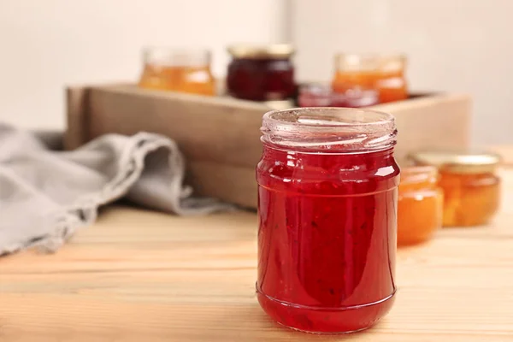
Q: What's the range from the camera to the jar of orange jam at (465, 185)?
A: About 83.9 cm.
Q: Need the closer of the wooden crate and the glass jar of red jam at (327, 217) to the camera.
A: I'd say the glass jar of red jam.
Q: Let me know the depth of the surface at (86, 75).
A: Depth: 110.9 cm.
